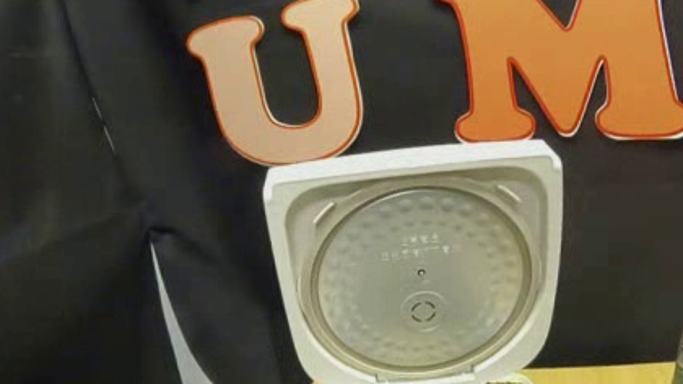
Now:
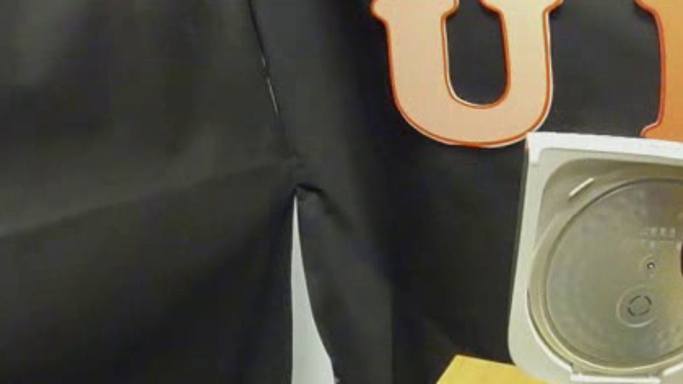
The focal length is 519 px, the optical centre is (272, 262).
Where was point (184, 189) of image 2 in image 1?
[31, 252]
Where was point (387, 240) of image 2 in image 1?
[245, 265]
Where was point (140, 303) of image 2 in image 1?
[9, 364]
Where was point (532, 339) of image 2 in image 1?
[324, 358]
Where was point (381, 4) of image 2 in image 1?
[195, 40]
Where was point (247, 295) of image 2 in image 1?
[119, 339]
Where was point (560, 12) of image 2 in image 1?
[358, 19]
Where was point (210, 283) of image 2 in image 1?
[76, 335]
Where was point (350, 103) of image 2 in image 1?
[188, 139]
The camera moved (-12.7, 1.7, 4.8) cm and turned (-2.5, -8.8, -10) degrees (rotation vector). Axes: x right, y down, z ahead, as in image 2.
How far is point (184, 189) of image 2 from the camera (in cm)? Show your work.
Same point in image 1: (31, 252)
Lens distortion: too large to triangulate
Depth by eye ~ 81.8 cm
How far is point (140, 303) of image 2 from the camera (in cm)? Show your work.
Same point in image 1: (9, 364)
Lens distortion: too large to triangulate
Depth by eye ~ 75.1 cm
